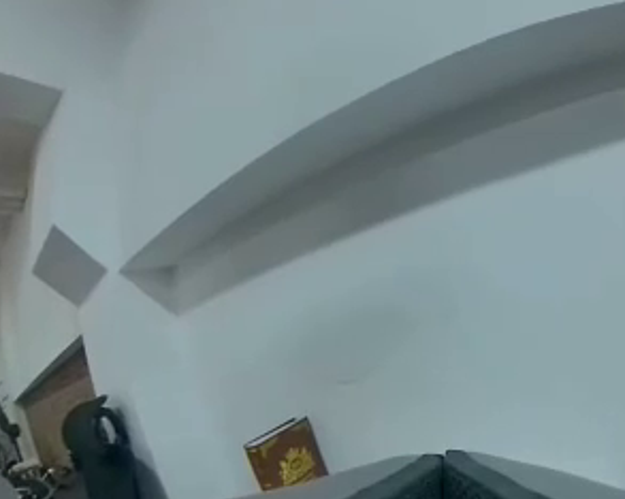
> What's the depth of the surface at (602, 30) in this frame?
0.306 m
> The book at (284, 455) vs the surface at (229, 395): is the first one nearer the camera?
yes
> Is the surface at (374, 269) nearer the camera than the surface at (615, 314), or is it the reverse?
the surface at (615, 314)
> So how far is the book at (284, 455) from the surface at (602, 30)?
0.969 m
